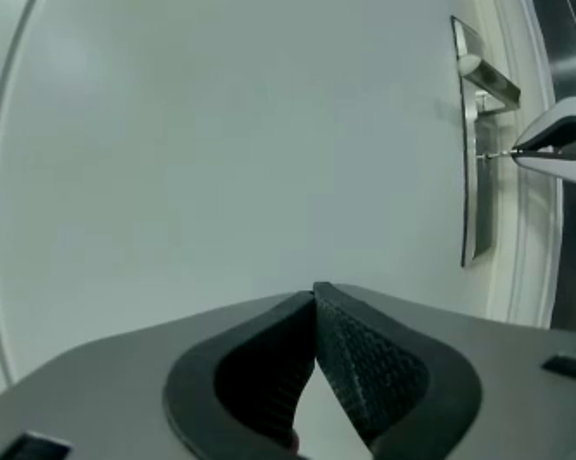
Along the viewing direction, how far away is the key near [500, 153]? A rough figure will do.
Somewhere near 27 cm.
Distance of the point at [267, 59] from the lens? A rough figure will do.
Approximately 16 cm.
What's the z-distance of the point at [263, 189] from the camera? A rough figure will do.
Looks like 18 cm.
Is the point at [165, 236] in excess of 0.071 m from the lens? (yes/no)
yes
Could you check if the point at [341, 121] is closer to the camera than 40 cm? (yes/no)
yes
